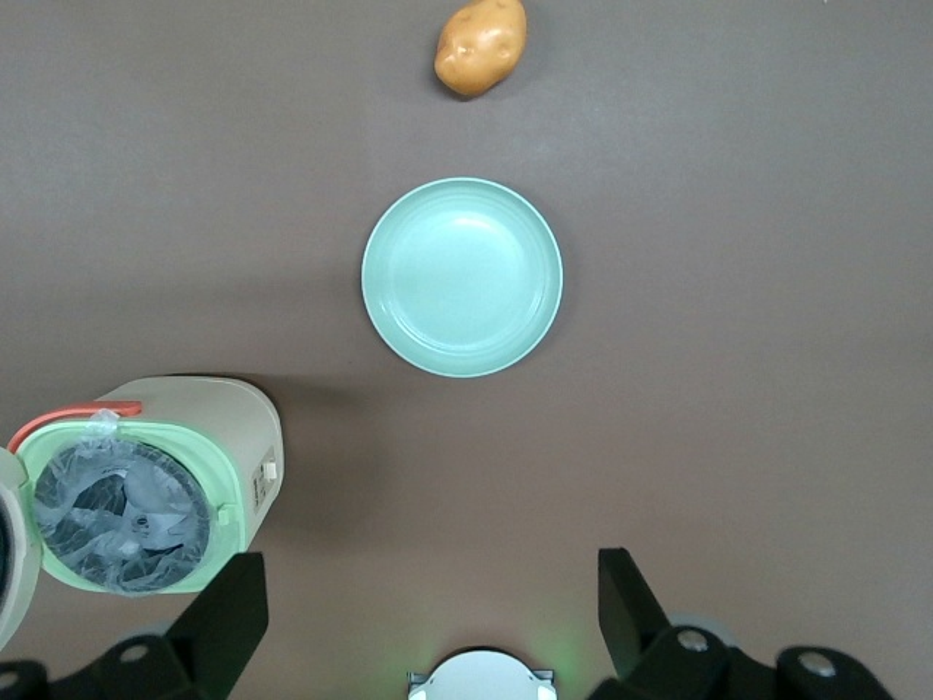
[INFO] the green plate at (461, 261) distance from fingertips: 17 inches
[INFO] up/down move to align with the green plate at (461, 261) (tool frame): up: 4 inches
